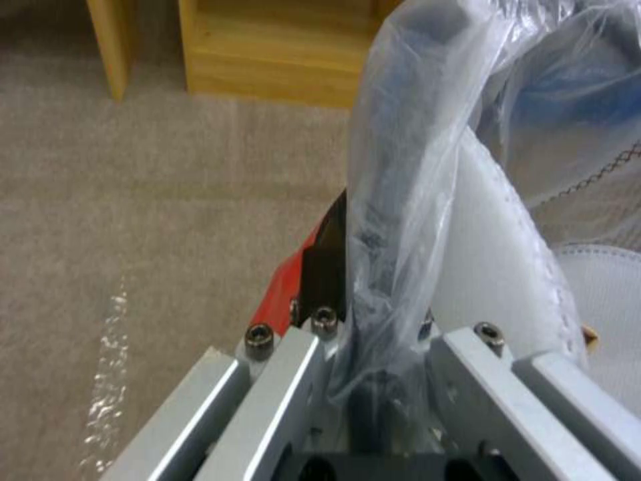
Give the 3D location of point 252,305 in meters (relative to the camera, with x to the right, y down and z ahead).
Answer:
(-0.118, 0.091, 0.589)

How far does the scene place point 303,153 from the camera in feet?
2.65

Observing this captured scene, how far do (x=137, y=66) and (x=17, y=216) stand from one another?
1.370 feet

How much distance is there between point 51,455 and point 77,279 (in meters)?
0.21

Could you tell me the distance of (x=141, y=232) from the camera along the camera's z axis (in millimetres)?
618

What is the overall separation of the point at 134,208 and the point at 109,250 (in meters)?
0.08

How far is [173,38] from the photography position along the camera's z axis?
37.20 inches

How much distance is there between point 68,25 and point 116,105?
0.31 metres

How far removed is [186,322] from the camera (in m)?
0.55

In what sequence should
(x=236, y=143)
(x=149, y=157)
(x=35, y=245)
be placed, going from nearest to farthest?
1. (x=35, y=245)
2. (x=149, y=157)
3. (x=236, y=143)

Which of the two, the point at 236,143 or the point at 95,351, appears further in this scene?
the point at 236,143

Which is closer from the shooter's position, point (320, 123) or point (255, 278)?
point (255, 278)

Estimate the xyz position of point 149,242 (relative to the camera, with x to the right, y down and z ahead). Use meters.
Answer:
(-0.316, 0.006, 0.611)

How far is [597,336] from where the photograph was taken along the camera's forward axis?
0.17 metres

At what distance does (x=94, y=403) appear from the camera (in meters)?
0.47

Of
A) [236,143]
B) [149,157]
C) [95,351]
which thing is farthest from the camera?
[236,143]

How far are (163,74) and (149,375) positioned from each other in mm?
618

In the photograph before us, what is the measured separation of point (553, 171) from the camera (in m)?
0.17

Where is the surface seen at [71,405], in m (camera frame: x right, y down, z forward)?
(-0.351, 0.179, 0.460)

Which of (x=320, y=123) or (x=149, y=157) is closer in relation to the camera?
(x=149, y=157)

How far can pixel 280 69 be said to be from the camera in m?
0.84

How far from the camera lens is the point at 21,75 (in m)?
0.76

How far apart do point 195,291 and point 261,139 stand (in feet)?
1.14
